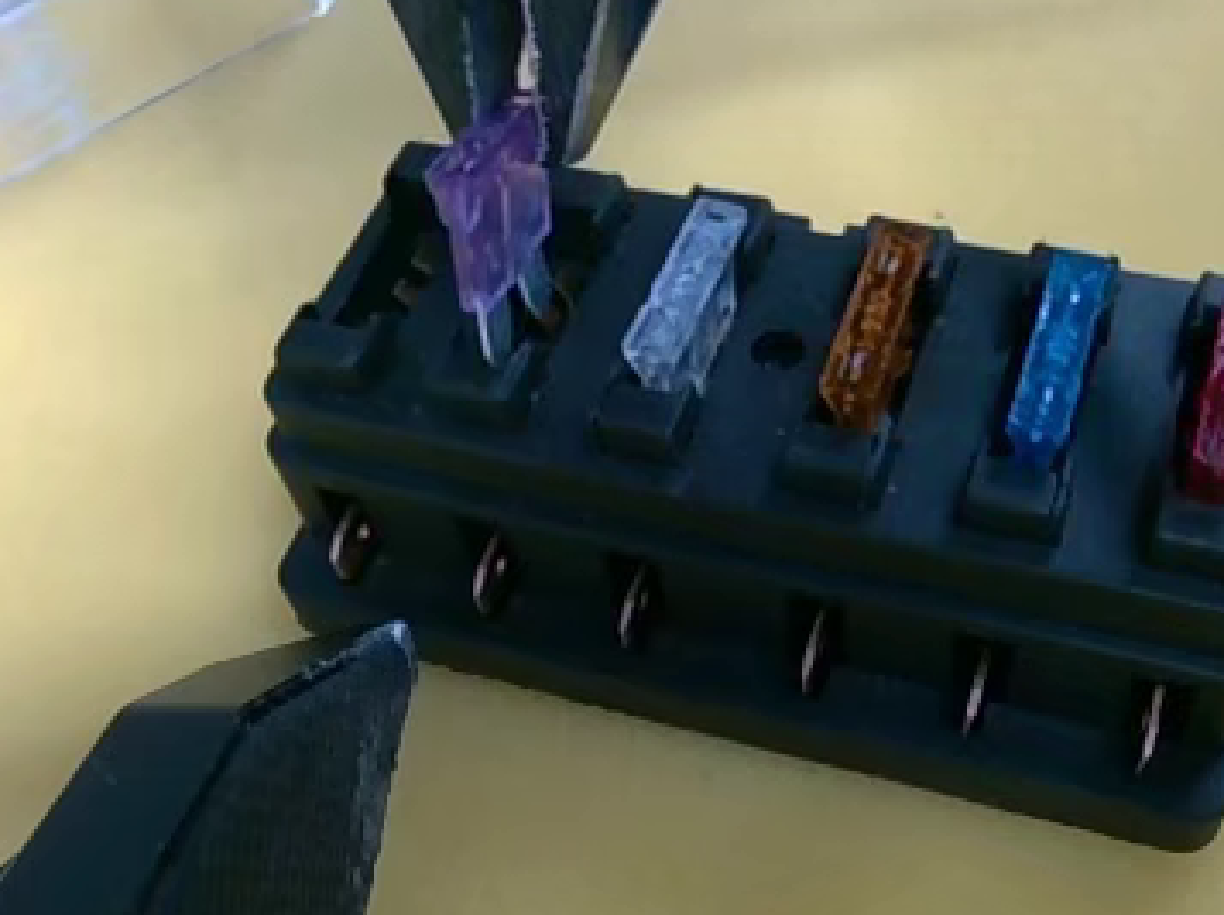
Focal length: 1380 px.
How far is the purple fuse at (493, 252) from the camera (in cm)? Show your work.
Actual size ≈ 2.1 cm
Endpoints: (482, 121), (503, 360)
Apparent size = sqrt((503 - 482)^2 + (360 - 121)^2) = 240 px
Distance from the camera = focal length * actual size / apparent size = 1380 * 2.1 / 240 = 12.1 cm
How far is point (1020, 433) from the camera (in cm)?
11.5
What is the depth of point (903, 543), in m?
0.115
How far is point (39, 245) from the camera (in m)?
0.178
